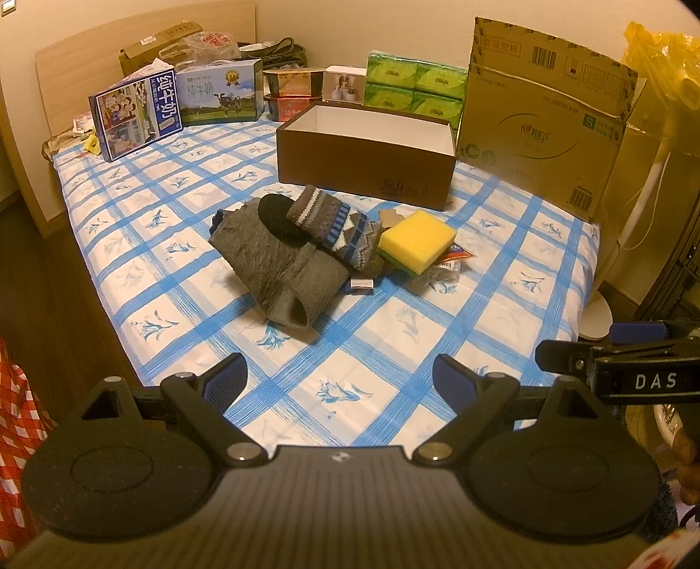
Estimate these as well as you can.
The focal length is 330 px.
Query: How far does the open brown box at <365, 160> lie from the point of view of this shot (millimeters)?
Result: 574 mm.
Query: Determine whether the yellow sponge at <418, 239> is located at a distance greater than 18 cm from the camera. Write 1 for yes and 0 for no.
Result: 1
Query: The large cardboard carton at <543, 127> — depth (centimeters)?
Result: 58.3 cm.
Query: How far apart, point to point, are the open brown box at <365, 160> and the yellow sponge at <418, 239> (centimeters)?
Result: 22.4 cm.
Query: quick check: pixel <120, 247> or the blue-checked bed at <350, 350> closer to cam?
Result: The blue-checked bed at <350, 350>.
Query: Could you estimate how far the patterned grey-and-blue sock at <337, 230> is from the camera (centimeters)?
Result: 42.3 cm.
